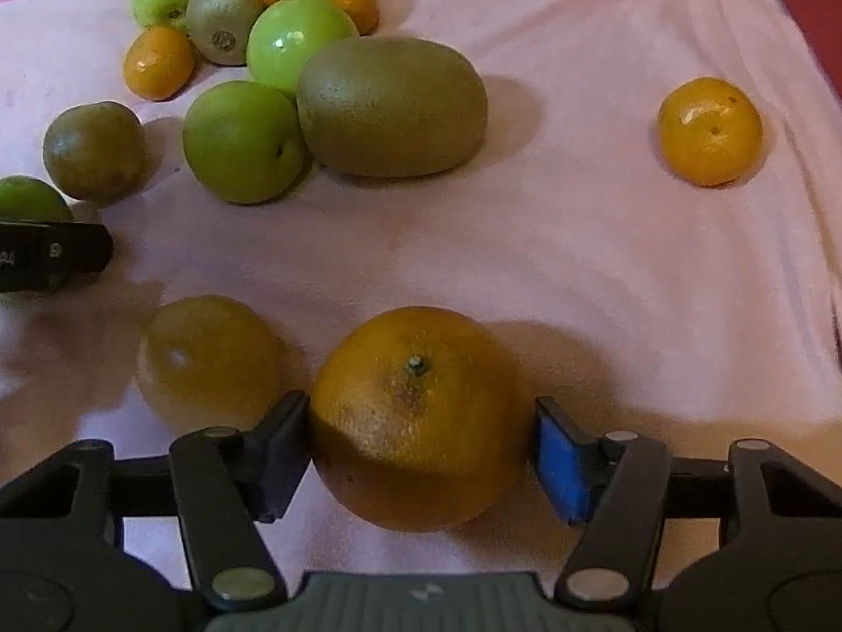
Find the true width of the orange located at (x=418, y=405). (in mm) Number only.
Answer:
48
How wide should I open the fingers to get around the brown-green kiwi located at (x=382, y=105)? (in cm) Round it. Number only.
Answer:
7
